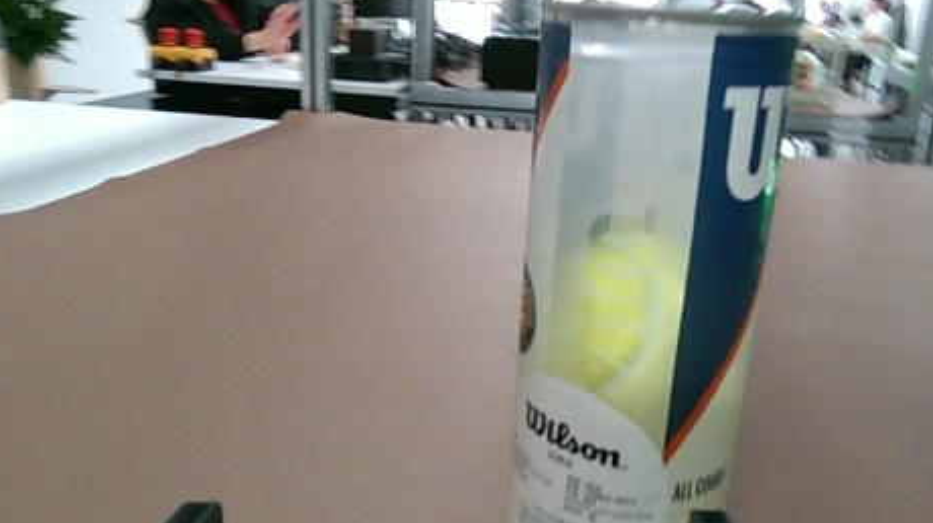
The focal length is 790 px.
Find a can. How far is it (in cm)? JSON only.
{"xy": [658, 124], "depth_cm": 20.0}
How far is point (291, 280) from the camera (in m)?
0.595
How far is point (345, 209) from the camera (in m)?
0.793
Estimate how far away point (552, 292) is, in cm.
22.7
